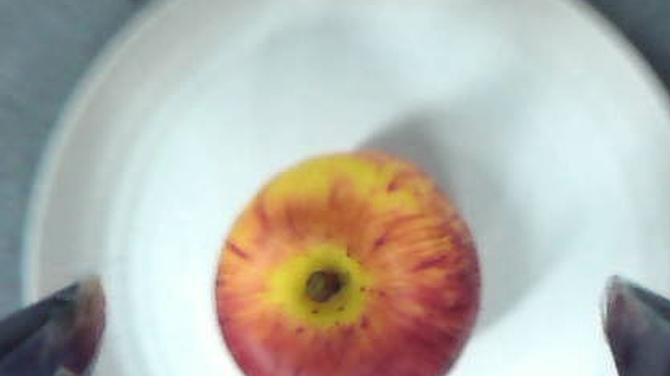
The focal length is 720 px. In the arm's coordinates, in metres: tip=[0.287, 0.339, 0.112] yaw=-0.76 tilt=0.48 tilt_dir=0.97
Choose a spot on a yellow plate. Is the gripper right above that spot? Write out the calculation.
Yellow plate: pixel (188, 95)
Where the gripper would land: (368, 285)
Error right in the picture ≈ -0.065 m
Error up in the picture ≈ 0.057 m
Picture right, in the arm's axes = (cos(yaw), sin(yaw)) = (cos(-0.76), sin(-0.76)) = (0.725, -0.689)
Picture up, in the arm's axes = (-sin(yaw), cos(yaw)) = (0.689, 0.725)
Move = error right * picture right + error up * picture up = -0.065 * (0.725, -0.689) + 0.057 * (0.689, 0.725) = (-0.008, 0.086) m
Target = tip + move = (0.287, 0.339) + (-0.008, 0.086) = (0.279, 0.425) m
Distance to move = sqrt((-0.008)^2 + 0.086^2) = 0.086 m
Lined up (within 0.02 m)? 0.086 >= 0.02, so no
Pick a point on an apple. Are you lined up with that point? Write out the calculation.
Apple: pixel (347, 286)
Where the gripper would land: (368, 285)
Error right in the picture ≈ -0.005 m
Error up in the picture ≈ -0.001 m
Picture right, in the arm's axes = (cos(yaw), sin(yaw)) = (cos(-0.76), sin(-0.76)) = (0.725, -0.689)
Picture up, in the arm's axes = (-sin(yaw), cos(yaw)) = (0.689, 0.725)
Move = error right * picture right + error up * picture up = -0.005 * (0.725, -0.689) + (-0.001) * (0.689, 0.725) = (-0.004, 0.003) m
Target = tip + move = (0.287, 0.339) + (-0.004, 0.003) = (0.283, 0.342) m
Distance to move = sqrt((-0.004)^2 + 0.003^2) = 0.005 m
Lined up (within 0.02 m)? 0.005 < 0.02, so yes
